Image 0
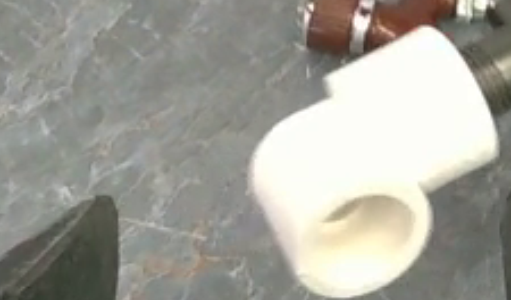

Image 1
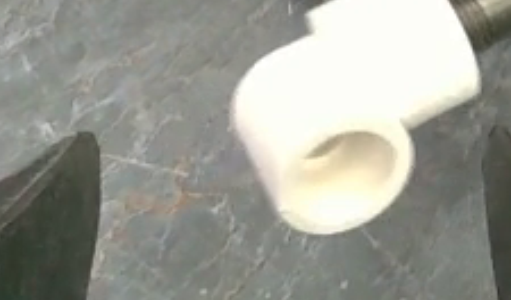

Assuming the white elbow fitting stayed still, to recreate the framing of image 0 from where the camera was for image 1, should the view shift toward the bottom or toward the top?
toward the top

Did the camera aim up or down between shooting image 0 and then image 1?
down

